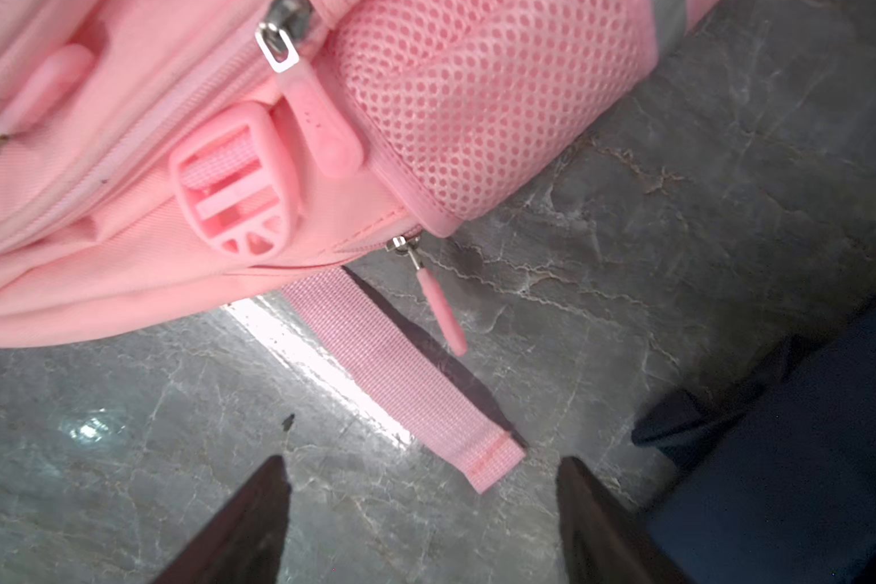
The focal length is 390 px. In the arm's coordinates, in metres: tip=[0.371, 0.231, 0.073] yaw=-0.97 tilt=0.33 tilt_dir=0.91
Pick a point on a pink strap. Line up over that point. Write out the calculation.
Pink strap: pixel (395, 379)
Spot straight below the gripper: (430, 376)
Error right in the image ~ -0.013 m
Error up in the image ~ -0.002 m
Image right, in the arm's axes = (cos(yaw), sin(yaw)) = (cos(-0.97), sin(-0.97)) = (0.565, -0.825)
Image up, in the arm's axes = (-sin(yaw), cos(yaw)) = (0.825, 0.565)
Move = error right * image right + error up * image up = -0.013 * (0.565, -0.825) + (-0.002) * (0.825, 0.565) = (-0.009, 0.010) m
New position = tip + move = (0.371, 0.231) + (-0.009, 0.010) = (0.362, 0.241) m
Length of the move = sqrt((-0.009)**2 + 0.010**2) = 0.013 m
Lined up already (within 0.02 m)? 0.013 < 0.02, so yes
